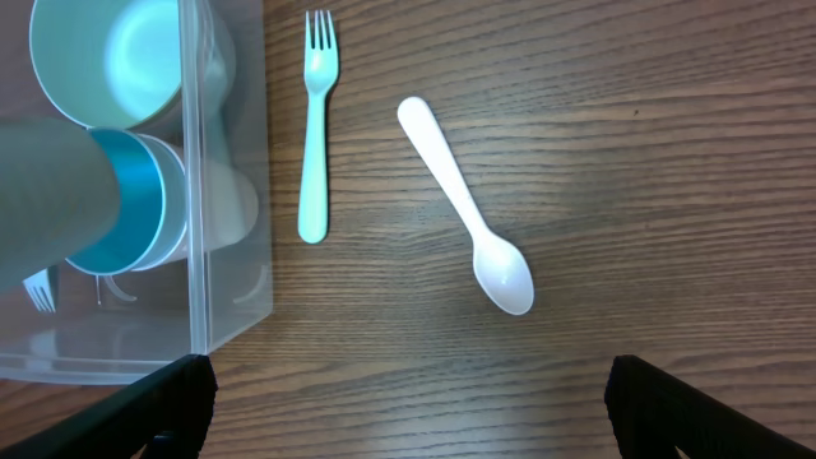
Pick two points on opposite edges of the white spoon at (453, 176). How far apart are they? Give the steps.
True size ≈ 15.8 cm
Edge pixels: (414, 97), (522, 313)
Apparent size = √((522 - 414)² + (313 - 97)²) = 241 px
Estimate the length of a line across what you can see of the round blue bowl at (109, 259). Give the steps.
True size ≈ 7.0 cm
Edge pixels: (108, 275), (133, 134)
Apparent size = √((133 - 108)² + (275 - 134)²) = 143 px
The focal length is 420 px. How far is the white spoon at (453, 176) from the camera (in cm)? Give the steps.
Distance from the camera = focal length × true size / apparent size = 420 × 15.8 / 241 = 27.5 cm
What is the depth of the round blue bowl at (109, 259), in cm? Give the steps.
Distance from the camera = focal length × true size / apparent size = 420 × 7.0 / 143 = 20.6 cm
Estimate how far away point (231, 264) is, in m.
0.248
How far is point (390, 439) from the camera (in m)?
0.296
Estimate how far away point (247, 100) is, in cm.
30.2
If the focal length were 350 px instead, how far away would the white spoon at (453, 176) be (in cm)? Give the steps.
Distance from the camera = focal length × true size / apparent size = 350 × 15.8 / 241 = 22.9 cm
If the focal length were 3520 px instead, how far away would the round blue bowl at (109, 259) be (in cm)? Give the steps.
Distance from the camera = focal length × true size / apparent size = 3520 × 7.0 / 143 = 172.3 cm
